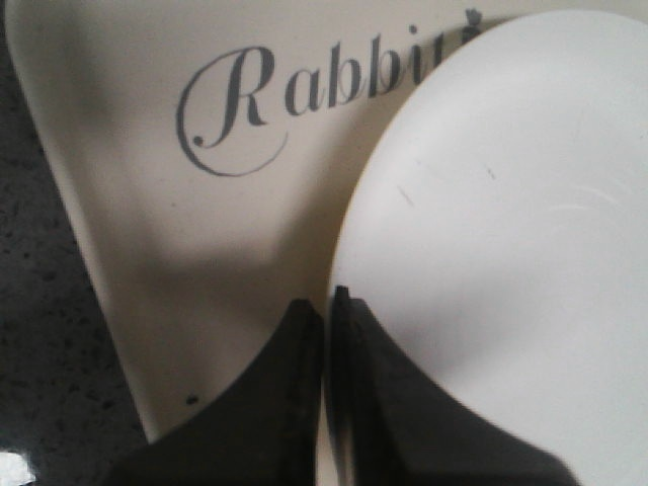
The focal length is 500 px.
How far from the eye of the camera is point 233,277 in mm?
131

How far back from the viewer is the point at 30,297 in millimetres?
115

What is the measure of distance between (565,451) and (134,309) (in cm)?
14.4

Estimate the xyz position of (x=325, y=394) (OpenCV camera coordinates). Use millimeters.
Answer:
(0, 43, 123)

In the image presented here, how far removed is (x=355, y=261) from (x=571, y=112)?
0.092 metres

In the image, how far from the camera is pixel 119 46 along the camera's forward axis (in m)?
0.124

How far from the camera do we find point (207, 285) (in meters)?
0.128

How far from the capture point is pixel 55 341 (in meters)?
0.116

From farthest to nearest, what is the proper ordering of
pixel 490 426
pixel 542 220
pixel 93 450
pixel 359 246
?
pixel 542 220, pixel 359 246, pixel 93 450, pixel 490 426

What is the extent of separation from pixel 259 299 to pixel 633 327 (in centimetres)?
13.3

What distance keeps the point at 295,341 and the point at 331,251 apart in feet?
0.150

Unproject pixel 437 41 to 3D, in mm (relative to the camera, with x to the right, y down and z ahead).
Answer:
(35, -56, 155)

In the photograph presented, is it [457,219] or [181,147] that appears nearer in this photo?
[181,147]

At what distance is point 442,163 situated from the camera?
0.499ft

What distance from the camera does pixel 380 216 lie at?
14.5cm

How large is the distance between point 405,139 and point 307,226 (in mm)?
40

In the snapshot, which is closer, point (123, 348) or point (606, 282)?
point (123, 348)

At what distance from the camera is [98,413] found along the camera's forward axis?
0.118m

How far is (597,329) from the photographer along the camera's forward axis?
0.560 feet

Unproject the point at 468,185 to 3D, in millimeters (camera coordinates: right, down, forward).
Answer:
(45, -11, 155)

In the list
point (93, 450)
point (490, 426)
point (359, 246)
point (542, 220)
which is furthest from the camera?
point (542, 220)

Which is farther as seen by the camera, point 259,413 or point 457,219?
point 457,219

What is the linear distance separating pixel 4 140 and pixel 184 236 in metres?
0.046
